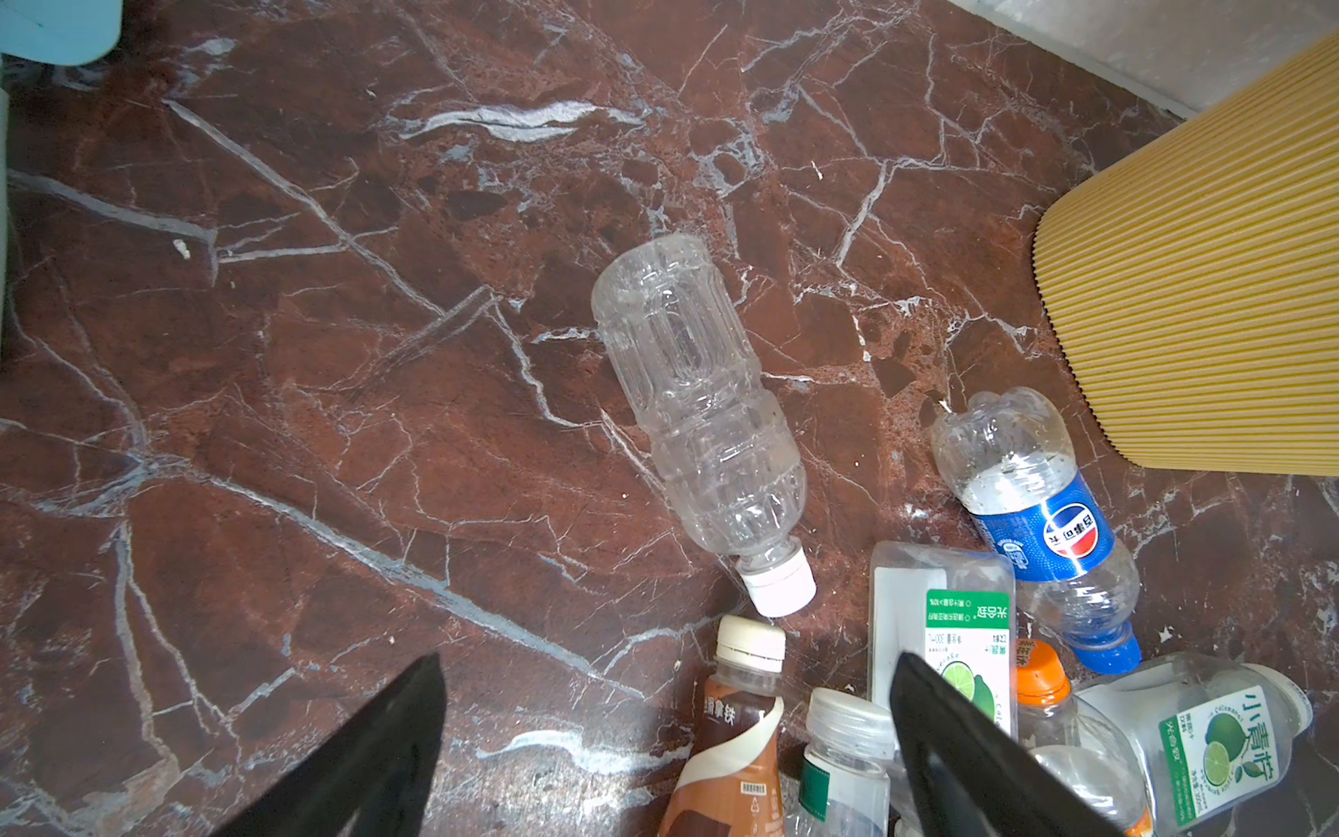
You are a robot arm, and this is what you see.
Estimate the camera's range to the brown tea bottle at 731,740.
The brown tea bottle at 731,740 sits about 20.5 cm away.
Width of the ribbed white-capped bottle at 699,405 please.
Just about 6.1 cm.
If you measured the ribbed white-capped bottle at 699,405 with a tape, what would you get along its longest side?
16.5 cm, roughly.
